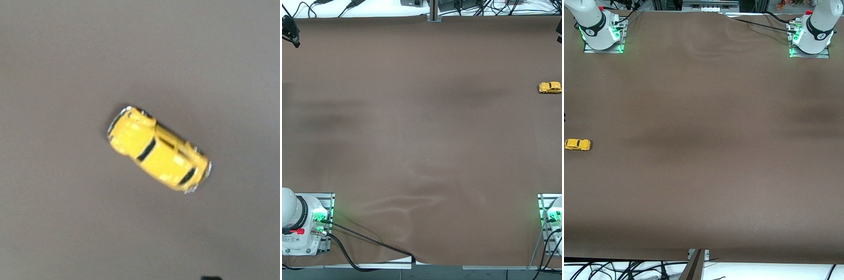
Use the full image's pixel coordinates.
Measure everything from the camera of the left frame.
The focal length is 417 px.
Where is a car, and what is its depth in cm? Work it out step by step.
Pixel: (157, 150)
Edges: (113, 120), (202, 180)
Apparent size = √((202 − 113)² + (180 − 120)²) = 107 px
Actual size ≈ 11.0 cm
Distance from the camera = focal length × actual size / apparent size = 417 × 11.0 / 107 = 42.9 cm
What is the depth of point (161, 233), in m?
0.473
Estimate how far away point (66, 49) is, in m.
0.410
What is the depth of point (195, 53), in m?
0.402
